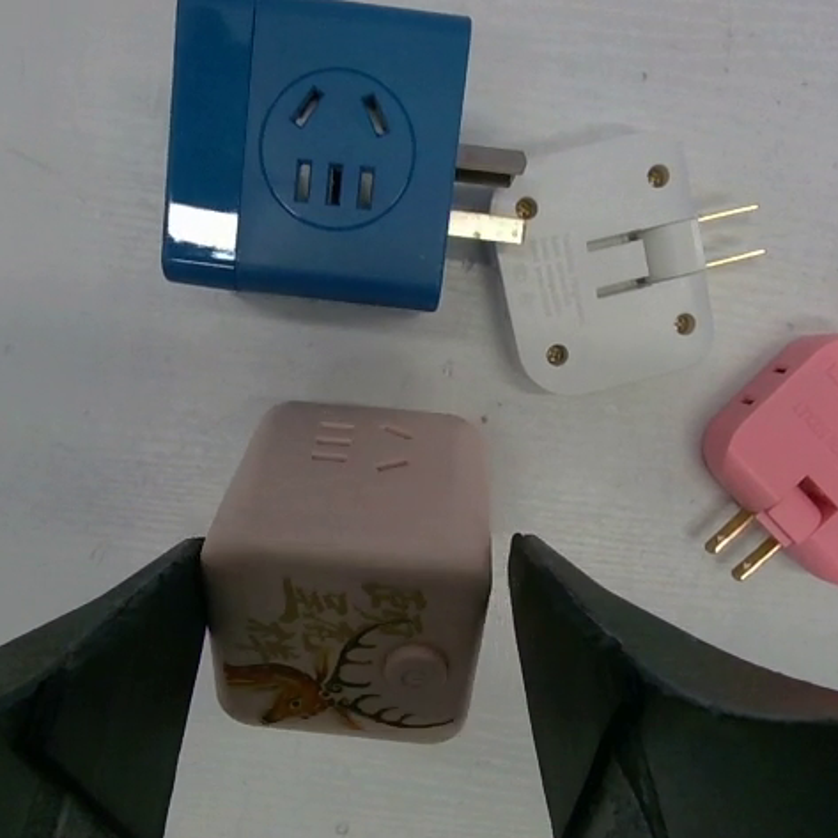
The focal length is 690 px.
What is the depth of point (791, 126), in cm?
19.3
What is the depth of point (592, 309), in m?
0.185
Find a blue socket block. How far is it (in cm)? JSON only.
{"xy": [316, 110], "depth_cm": 13.5}
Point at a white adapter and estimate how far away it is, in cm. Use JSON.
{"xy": [605, 279], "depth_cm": 18.4}
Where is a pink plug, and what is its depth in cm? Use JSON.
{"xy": [833, 452], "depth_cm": 19.2}
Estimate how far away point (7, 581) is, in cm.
21.1
